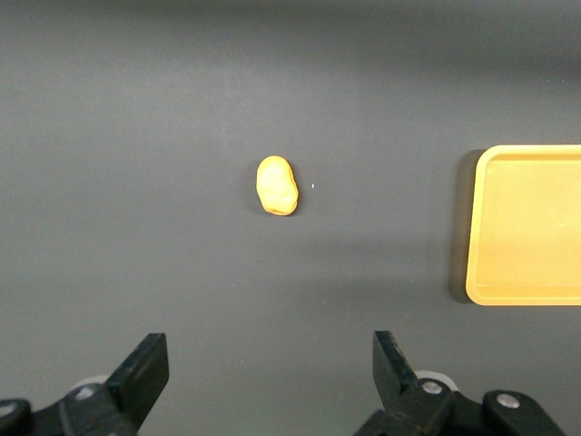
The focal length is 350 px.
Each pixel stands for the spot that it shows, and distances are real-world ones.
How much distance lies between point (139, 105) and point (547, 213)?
2.275 ft

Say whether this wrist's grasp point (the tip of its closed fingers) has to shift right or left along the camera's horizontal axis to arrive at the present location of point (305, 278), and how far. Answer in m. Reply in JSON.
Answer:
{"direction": "right", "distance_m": 0.031}

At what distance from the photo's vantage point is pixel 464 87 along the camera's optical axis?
1.809ft

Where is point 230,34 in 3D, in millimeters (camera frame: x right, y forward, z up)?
(-98, 543, 290)

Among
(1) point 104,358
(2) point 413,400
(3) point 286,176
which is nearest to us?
(2) point 413,400

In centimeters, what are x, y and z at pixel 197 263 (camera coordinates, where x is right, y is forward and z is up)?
(-16.6, 60.9, -7.3)

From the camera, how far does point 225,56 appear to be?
21.60 inches

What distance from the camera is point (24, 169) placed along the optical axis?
1.912 ft

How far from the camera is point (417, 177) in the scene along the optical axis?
1.893 ft

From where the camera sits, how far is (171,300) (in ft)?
2.039

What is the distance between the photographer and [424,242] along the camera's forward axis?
596 millimetres

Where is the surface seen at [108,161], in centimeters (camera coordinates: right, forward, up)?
(-30.6, 57.9, 10.1)

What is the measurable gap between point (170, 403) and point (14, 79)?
2.023ft

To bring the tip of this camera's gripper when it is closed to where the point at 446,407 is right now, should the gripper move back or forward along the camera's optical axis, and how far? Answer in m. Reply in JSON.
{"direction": "back", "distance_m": 0.067}

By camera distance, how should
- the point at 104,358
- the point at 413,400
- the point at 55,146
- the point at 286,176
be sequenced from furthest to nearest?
the point at 104,358, the point at 55,146, the point at 286,176, the point at 413,400

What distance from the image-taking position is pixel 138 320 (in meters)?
0.629

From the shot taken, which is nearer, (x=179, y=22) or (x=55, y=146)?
(x=179, y=22)

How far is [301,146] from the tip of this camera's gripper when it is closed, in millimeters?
448

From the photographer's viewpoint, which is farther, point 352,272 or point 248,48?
point 352,272

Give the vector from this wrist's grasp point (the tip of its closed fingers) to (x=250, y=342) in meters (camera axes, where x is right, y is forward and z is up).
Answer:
(-0.068, 0.470, -0.156)

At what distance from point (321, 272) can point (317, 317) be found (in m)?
0.083

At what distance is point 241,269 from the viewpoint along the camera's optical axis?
0.610 metres

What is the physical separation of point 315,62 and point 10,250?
0.610 m

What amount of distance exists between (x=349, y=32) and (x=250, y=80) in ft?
0.557

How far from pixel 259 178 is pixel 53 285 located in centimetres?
42.2

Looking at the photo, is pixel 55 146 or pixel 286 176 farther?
pixel 55 146

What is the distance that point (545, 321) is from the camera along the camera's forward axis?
0.619m
